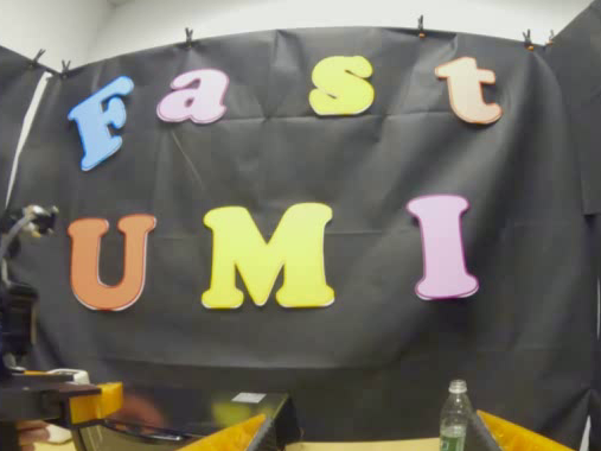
Q: quick q: the plastic bottle at pixel (452, 429) under 0.7 metres from the cam?
A: yep
Q: In this picture, how far from the camera is the point at (433, 20)?
A: I'd estimate 1.194 metres.
Q: how far is the oven at pixel (221, 408) from the plastic bottle at pixel (452, 429) in real life
A: I'd say 0.394 metres.
Q: Give me the range from the camera to the oven at pixel (221, 408).
A: That's 0.545 metres.
Q: Looking at this photo, what's the depth of the point at (351, 300)?
A: Its depth is about 0.946 metres.
